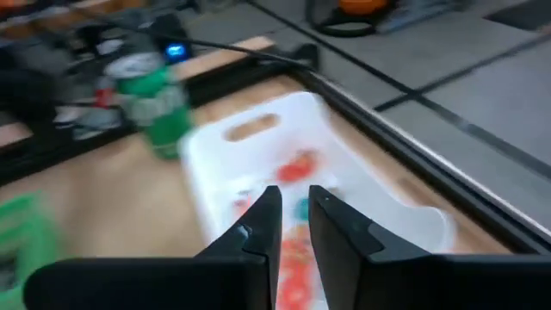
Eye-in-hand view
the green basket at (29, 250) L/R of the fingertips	left
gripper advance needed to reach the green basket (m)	0.090
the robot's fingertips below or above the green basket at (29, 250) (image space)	above
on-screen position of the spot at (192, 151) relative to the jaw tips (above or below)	above
